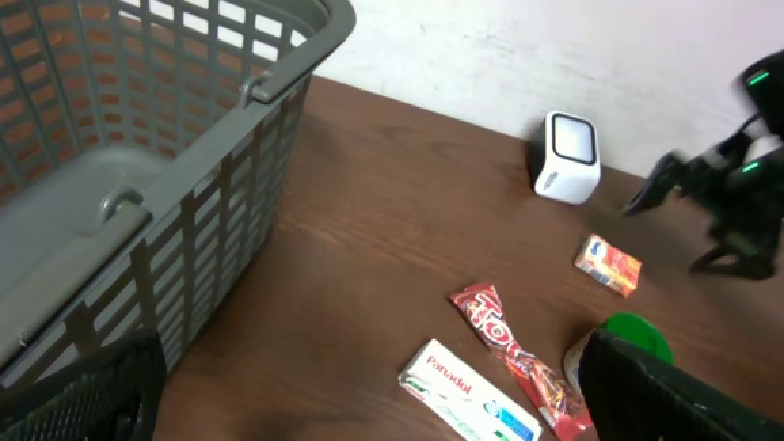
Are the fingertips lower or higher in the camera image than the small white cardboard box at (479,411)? higher
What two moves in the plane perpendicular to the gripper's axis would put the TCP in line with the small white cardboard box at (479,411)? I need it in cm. right: 9.9cm, then down: 27.6cm
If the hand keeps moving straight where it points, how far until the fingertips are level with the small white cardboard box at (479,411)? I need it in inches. 7.9in
